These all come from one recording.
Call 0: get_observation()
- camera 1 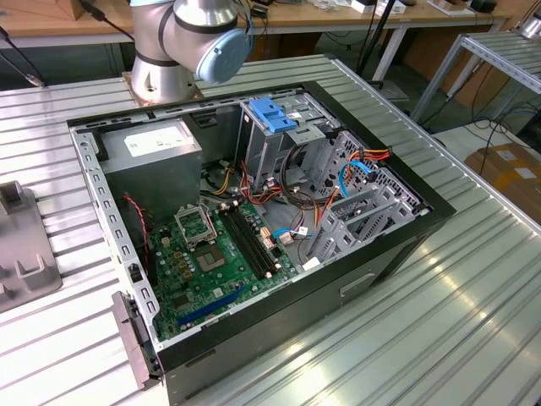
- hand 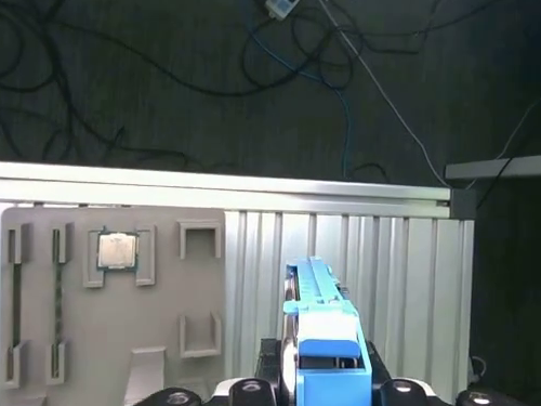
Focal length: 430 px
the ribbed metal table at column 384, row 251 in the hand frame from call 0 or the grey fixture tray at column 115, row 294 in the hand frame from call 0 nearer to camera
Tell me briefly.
That's the grey fixture tray.
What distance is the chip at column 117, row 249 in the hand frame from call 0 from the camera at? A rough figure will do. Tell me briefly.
42 centimeters or so.
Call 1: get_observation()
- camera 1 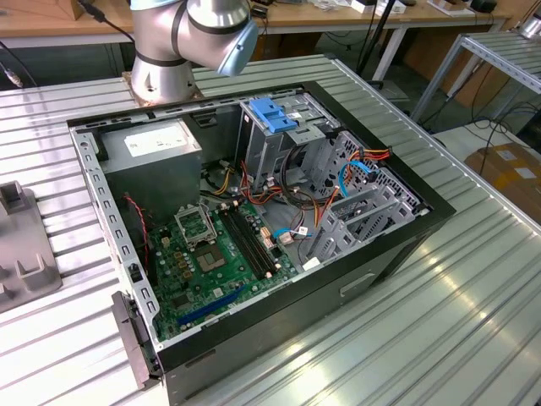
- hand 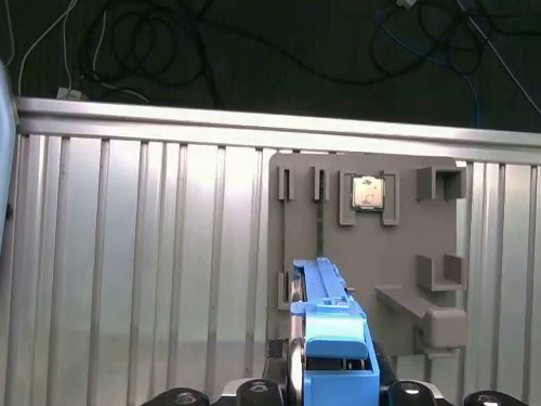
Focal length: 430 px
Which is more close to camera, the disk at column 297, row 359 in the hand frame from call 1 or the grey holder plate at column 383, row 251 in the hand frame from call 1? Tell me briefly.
The disk is nearer the lens.
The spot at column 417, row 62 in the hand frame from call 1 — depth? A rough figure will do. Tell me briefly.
Estimated at 125 centimeters.
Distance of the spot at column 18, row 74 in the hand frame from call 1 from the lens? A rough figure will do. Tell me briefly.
Roughly 121 centimeters from the viewpoint.
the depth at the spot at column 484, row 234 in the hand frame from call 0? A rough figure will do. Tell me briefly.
Close to 144 centimeters.
